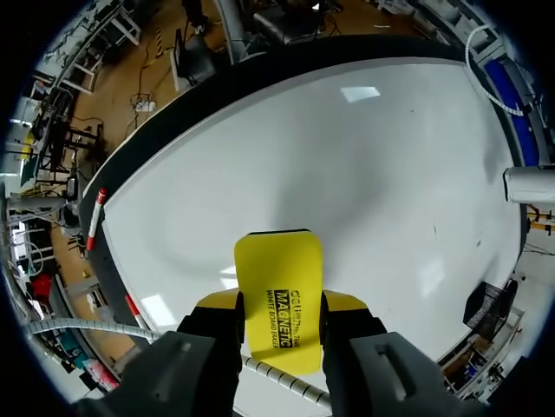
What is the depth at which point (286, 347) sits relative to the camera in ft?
0.28

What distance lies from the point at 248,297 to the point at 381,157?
0.611 feet

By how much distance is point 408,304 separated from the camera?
17.9 cm

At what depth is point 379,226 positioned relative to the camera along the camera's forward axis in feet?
0.58

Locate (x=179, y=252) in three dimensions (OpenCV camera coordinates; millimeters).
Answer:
(-123, 47, 190)

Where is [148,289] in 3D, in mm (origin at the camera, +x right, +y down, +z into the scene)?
(-193, 111, 196)

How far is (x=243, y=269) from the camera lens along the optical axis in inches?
3.64

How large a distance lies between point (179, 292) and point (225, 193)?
14.2cm

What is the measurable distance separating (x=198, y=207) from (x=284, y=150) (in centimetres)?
11.1

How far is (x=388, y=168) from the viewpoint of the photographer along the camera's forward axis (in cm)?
17.4

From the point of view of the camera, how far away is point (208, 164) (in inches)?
7.26

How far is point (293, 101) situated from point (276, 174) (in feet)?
0.29

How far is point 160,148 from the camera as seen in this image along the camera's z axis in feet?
0.61

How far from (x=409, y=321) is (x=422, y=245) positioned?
115 mm

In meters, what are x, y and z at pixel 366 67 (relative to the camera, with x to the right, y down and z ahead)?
(0.113, -0.194, 0.167)

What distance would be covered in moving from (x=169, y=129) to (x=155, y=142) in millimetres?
26

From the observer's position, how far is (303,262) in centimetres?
9.2

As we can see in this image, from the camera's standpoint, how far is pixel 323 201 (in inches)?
7.07
